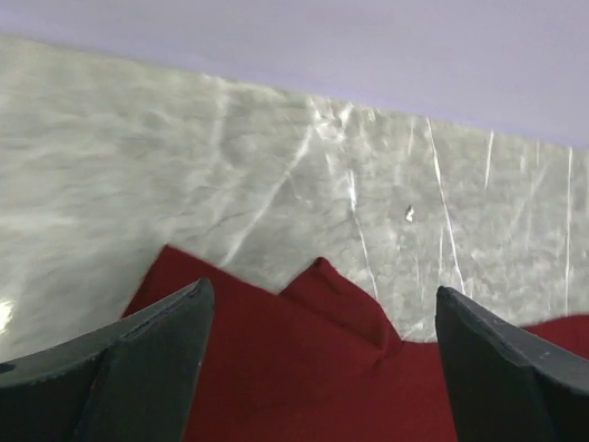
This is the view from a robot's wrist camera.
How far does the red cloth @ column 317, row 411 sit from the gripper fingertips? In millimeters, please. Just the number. 182
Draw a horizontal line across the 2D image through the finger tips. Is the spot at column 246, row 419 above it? no
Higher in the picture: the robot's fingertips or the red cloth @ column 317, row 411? the robot's fingertips
